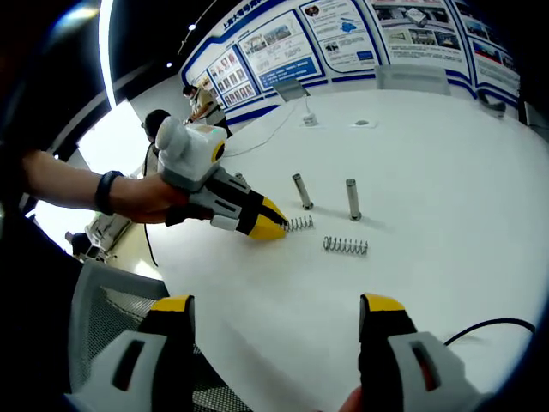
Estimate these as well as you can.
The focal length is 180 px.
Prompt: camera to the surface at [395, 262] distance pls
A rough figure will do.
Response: 155 mm

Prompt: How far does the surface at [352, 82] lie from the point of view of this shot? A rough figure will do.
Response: 1587 mm

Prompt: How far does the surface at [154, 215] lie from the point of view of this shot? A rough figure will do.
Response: 202 mm

